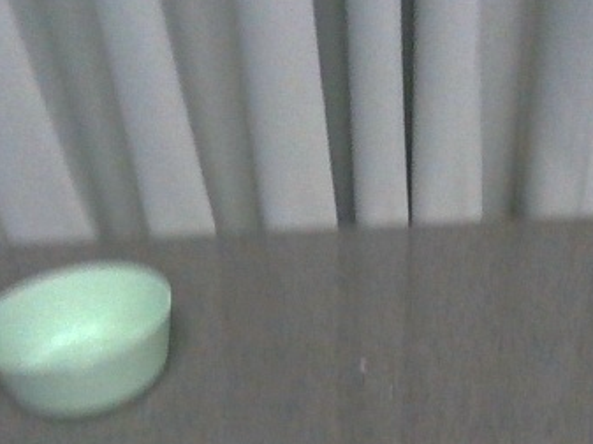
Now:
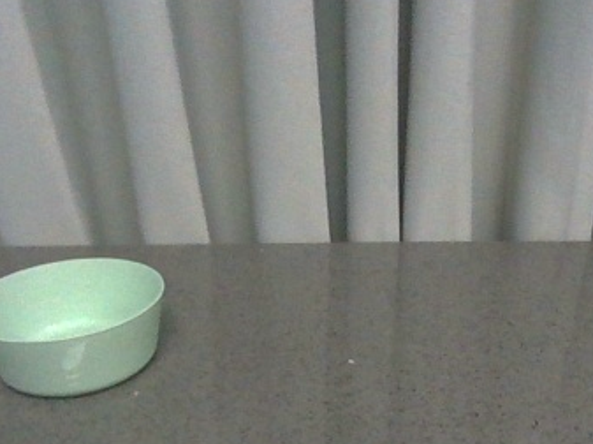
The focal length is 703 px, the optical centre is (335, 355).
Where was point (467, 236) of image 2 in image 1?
[477, 216]
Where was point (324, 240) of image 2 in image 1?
[332, 227]
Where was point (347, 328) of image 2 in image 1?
[358, 328]
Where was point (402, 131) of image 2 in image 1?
[407, 112]
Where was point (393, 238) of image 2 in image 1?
[402, 222]
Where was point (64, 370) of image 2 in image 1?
[77, 392]
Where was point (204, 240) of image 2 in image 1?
[210, 230]
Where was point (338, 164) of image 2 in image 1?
[343, 149]
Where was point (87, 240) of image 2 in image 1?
[92, 235]
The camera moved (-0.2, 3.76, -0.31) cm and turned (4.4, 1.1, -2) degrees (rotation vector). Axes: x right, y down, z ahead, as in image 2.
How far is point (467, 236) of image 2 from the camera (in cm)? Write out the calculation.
Match in image 1: (477, 216)
Lens distortion: small
Corrected for the turn = (477, 216) rotated by (-4.4, -1.1, 2) degrees = (465, 276)
Parallax in y = 276 − 236 = 40 px
Pixels from centre = 276 − 355 = -79 px
Depth = (focal length × move down − pixels from centre × move ahead) / parallax = (703 × 3.76 − (-79) × (-0.31)) / 40 = (2643.28 − 24.49) / 40 = 2618.79 / 40 = 65.5 cm
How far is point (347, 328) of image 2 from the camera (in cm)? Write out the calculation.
Match in image 1: (358, 328)
Lens distortion: small
Corrected for the turn = (358, 328) rotated by (-4.4, -1.1, 2) degrees = (344, 383)
Parallax in y = 383 − 328 = 55 px
Pixels from centre = 383 − 355 = 28 px
Depth = (focal length × move down − pixels from centre × move ahead) / parallax = (703 × 3.76 − 28 × (-0.31)) / 55 = (2643.28 − (-8.68)) / 55 = 2651.96 / 55 = 48.2 cm
